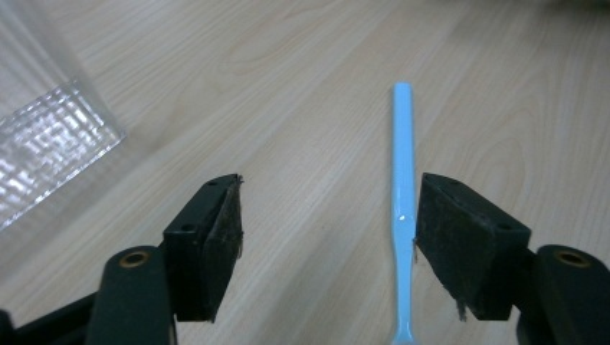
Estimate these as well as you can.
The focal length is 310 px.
Next: point <203, 56> or point <289, 223>, which is closer to the camera?
Should be point <289, 223>.
Camera distance of point <451, 249>?
The depth is 8.2cm.
how far is it point <289, 223> to point <203, 56>
It's about 15.5cm.
